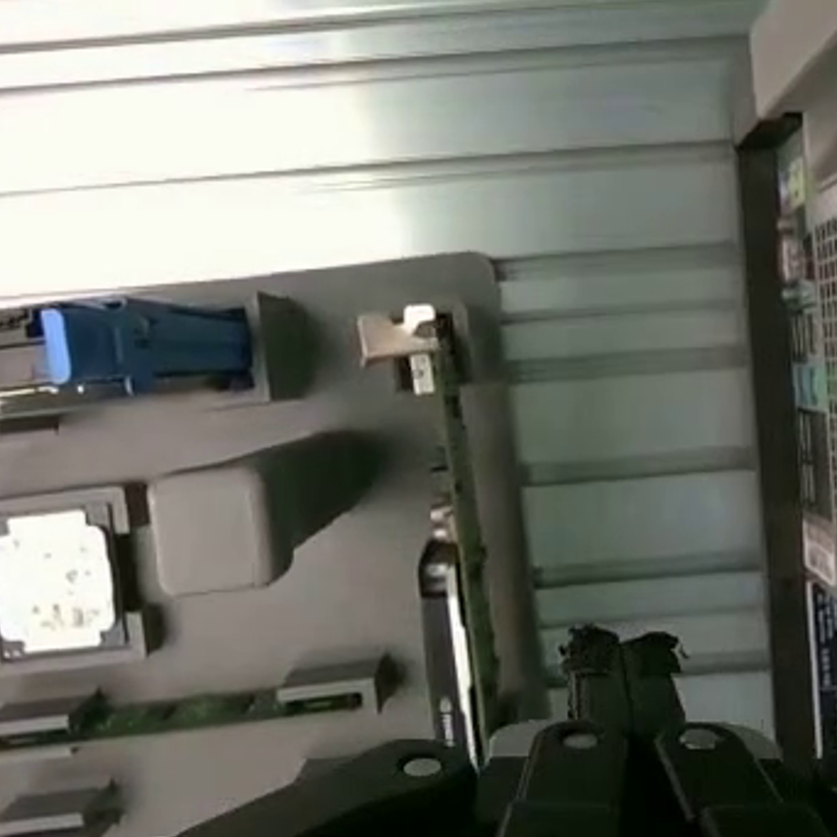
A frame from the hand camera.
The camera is 14.6 inches above the work surface.
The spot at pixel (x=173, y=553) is 5.8 inches above the work surface.
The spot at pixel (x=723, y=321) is 0.0 inches above the work surface.
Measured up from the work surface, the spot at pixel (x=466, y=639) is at 3.2 inches.
